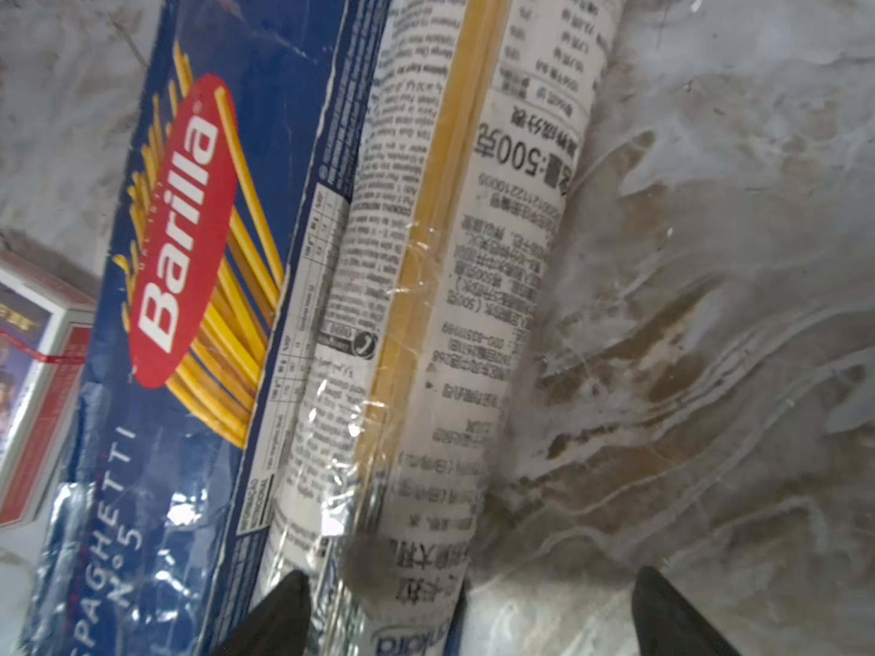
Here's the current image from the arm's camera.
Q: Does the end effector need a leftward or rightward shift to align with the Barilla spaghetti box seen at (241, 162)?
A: Left, judging by the image.
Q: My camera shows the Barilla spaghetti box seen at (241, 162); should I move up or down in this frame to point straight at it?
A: Move the hand up.
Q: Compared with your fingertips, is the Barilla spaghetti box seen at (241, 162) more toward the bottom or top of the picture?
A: The Barilla spaghetti box seen at (241, 162) is closer to the top edge than the fingertips.
